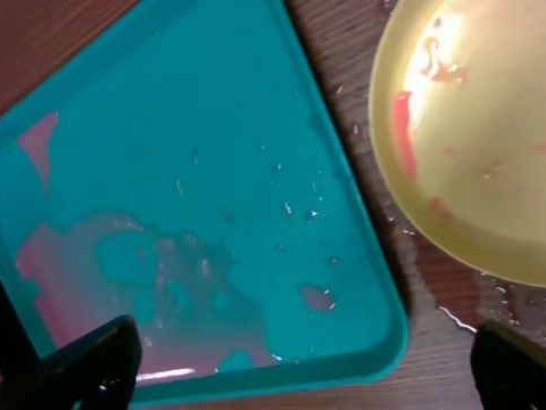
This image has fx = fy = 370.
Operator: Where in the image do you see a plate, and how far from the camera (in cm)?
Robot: <535, 148>, 18.4cm
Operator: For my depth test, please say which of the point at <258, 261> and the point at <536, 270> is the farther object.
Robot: The point at <258, 261>.
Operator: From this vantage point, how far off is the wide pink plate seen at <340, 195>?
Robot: Not in the image.
